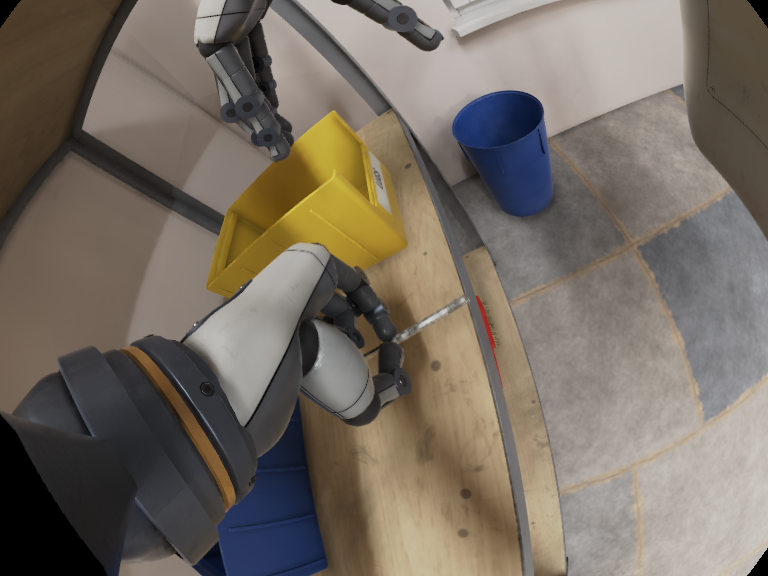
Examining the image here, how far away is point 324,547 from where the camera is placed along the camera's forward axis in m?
0.213

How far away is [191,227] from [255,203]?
0.328 meters

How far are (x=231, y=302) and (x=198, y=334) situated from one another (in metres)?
0.019

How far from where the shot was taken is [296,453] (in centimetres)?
26.6

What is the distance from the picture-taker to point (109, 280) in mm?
347

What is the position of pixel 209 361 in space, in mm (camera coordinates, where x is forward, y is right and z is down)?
(65, -48, 20)

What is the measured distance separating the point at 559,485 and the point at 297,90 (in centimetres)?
145.6

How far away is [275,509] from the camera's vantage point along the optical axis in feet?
0.665

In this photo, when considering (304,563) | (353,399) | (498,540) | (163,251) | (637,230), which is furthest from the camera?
(637,230)

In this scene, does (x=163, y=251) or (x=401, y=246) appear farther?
(x=163, y=251)

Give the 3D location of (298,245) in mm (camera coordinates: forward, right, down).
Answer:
(132, -42, -21)

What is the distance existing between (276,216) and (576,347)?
2.758ft

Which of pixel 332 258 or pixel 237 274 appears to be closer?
pixel 332 258

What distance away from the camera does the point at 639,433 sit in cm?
46.6

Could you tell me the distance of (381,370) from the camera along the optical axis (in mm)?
158

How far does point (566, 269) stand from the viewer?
30.57 inches

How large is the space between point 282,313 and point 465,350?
177 mm

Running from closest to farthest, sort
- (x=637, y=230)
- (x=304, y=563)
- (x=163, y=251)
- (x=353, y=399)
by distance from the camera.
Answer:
(x=353, y=399) → (x=304, y=563) → (x=163, y=251) → (x=637, y=230)

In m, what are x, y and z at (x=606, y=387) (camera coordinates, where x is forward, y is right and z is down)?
(0.582, 0.632, 0.283)

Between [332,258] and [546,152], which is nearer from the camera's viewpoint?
[332,258]

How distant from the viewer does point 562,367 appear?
2.249 feet

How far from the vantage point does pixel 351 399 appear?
0.106 metres

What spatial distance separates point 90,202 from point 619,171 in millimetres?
1583
